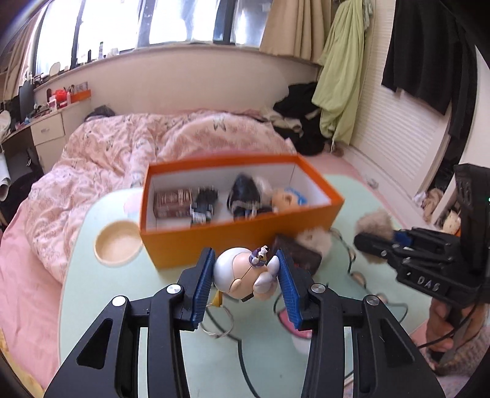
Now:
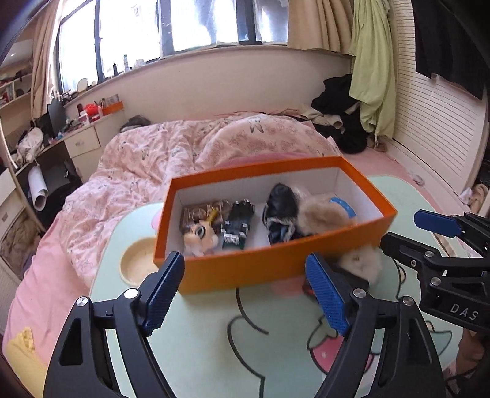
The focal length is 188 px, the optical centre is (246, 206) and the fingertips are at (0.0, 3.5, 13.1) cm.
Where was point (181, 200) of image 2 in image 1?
[154, 185]
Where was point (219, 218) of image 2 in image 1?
[189, 201]
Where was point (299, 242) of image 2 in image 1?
[259, 219]
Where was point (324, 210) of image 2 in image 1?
[280, 197]
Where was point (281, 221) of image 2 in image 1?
[245, 203]
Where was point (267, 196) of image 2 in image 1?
[231, 185]
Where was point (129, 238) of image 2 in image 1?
[101, 222]
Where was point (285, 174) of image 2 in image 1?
[246, 168]
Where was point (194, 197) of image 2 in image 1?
[166, 183]
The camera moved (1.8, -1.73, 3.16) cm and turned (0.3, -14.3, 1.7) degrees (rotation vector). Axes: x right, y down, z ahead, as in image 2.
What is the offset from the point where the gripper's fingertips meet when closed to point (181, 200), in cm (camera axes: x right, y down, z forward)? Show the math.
Match in image 1: (154, 185)
Lens distortion: too large to triangulate
Depth: about 24.2 cm
Right of the camera: about -8.7 cm
Down from the camera: about -0.8 cm
Offset = (right, down, depth) - fingertips = (-8.7, -0.8, 24.2) - (0.0, 3.5, 13.1) = (-8.7, -4.3, 11.1) cm
Between the fingers? no
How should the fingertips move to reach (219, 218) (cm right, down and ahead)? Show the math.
Match in image 1: (189, 201)
Lens distortion: too large to triangulate
Depth: about 23.0 cm
Right of the camera = (x - centre x) * depth / focal length = (219 - 246) * 23.0 / 188 = -3.3 cm
Down from the camera = (y - centre y) * depth / focal length = (218 - 206) * 23.0 / 188 = 1.5 cm
Offset = (right, down, depth) - fingertips = (-3.3, 1.5, 23.0) - (0.0, 3.5, 13.1) = (-3.3, -2.0, 9.9) cm
Between the fingers? no
